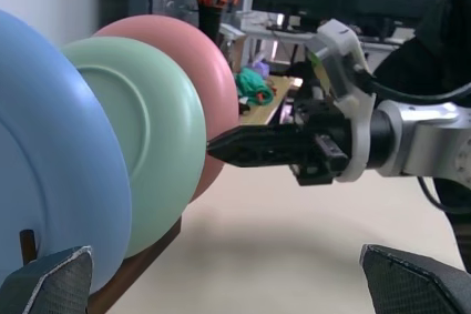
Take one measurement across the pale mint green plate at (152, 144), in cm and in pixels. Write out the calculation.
Physical size ~ 12.2 cm
Opposite edges: (120, 38), (176, 219)
Size in pixels = sqrt((176 - 120)**2 + (219 - 38)**2) = 189 px
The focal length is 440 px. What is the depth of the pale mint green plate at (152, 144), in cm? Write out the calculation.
Distance from the camera = focal length * physical size / size in pixels = 440 * 12.2 / 189 = 28.4 cm
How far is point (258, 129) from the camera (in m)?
0.335
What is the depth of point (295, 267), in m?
0.371
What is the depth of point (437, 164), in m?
0.342
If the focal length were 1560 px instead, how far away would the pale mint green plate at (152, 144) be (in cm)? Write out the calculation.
Distance from the camera = focal length * physical size / size in pixels = 1560 * 12.2 / 189 = 100.7 cm
